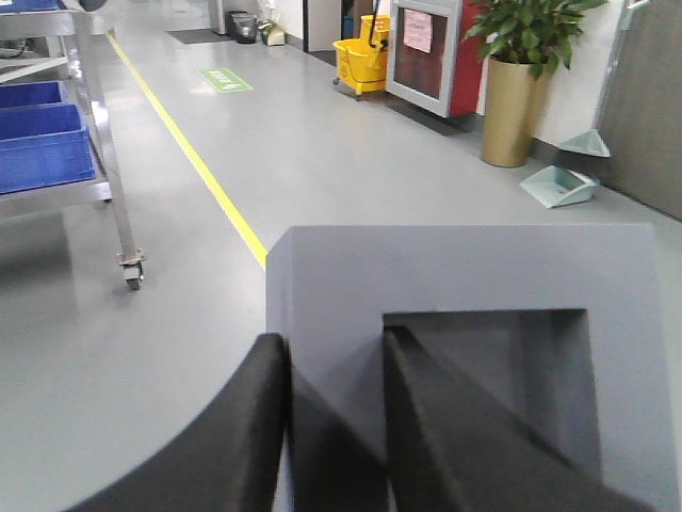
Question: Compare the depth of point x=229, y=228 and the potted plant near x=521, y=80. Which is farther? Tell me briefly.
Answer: The potted plant near x=521, y=80 is further away.

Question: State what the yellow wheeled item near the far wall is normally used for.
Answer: Mopping floors

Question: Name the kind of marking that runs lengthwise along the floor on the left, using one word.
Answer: Stripe

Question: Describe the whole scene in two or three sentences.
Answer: The view looks along an indoor area with a smooth grey floor, with a metal rack holding blue bins on the left. On the right are a leafy plant in a tan pot, a red and grey cabinet, and a yellow bucket further back. A grey frame-like object with a rectangular opening fills the lower foreground, with dark gripper fingers in front of it.

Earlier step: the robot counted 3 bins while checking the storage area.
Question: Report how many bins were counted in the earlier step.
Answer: The robot counted 3 bins in the earlier step.

